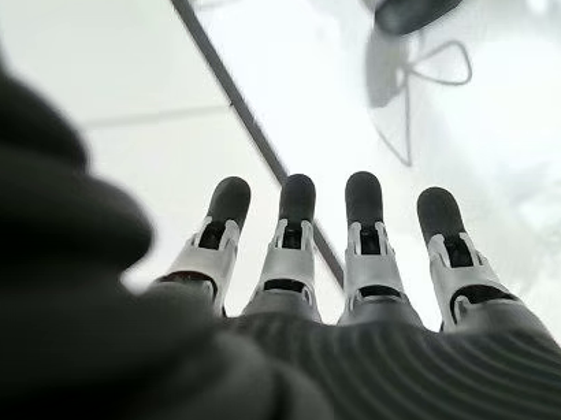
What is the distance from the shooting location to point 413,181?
0.597m

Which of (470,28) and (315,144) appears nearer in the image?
(470,28)

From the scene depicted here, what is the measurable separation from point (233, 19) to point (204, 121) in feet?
0.786

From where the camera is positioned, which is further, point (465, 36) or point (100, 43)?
point (465, 36)

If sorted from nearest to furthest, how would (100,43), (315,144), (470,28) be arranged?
(100,43)
(470,28)
(315,144)

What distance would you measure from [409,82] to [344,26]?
0.414 ft

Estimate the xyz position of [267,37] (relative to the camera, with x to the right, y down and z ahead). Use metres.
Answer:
(-0.020, -0.270, 0.627)

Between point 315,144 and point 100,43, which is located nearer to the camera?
point 100,43

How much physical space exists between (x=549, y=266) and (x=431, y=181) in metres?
0.197

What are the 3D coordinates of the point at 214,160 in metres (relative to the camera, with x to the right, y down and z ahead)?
(-0.078, -0.059, 0.480)

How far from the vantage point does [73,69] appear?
0.369 metres

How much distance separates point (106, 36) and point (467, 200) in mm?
502

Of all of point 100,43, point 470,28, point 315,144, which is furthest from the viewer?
point 315,144

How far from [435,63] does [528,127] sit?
5.85 inches

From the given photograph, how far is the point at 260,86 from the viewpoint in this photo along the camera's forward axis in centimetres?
65.1

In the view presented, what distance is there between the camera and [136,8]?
49.3 cm

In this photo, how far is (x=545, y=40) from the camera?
18.96 inches

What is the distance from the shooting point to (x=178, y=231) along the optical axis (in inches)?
15.00

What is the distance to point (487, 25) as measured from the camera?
50.2 cm

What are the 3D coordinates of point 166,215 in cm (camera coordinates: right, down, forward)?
(-10.5, 0.4, 37.8)

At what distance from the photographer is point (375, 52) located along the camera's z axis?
570 mm

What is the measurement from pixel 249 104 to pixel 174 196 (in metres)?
0.313

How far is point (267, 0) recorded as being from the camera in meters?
0.612
